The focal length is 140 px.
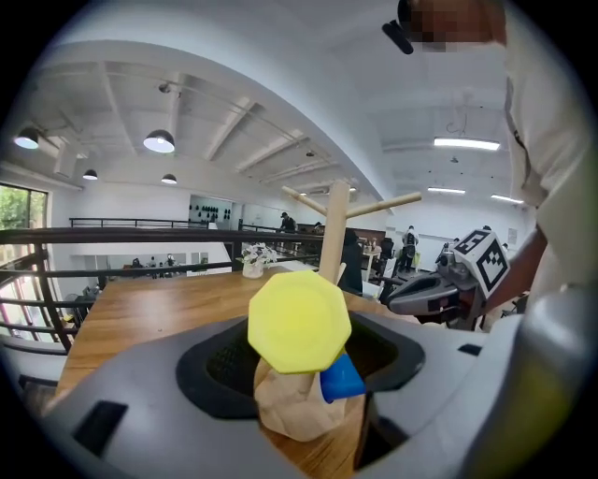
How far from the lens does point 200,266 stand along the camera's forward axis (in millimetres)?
822

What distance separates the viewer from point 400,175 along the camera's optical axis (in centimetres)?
393.0

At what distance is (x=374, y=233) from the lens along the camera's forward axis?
560.0 cm

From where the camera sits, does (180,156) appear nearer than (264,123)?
No

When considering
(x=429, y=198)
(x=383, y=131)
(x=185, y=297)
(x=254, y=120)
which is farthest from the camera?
(x=429, y=198)

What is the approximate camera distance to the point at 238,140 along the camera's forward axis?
395.1 cm

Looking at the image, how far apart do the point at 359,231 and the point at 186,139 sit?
7802mm

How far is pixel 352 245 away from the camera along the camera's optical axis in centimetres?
131.2

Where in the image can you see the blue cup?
[342, 378]

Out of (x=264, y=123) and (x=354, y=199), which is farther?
(x=354, y=199)

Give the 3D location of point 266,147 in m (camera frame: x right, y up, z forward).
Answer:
(-1.237, 3.292, 4.315)

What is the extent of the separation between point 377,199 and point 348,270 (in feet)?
10.308

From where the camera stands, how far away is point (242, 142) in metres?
4.057

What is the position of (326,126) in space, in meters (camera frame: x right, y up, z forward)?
(0.287, 1.348, 1.374)

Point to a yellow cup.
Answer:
(299, 320)

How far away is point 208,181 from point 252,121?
3936 millimetres

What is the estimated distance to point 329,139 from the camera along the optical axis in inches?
57.68

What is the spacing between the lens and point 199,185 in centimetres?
530.7

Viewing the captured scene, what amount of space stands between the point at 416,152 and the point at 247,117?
444.8 cm
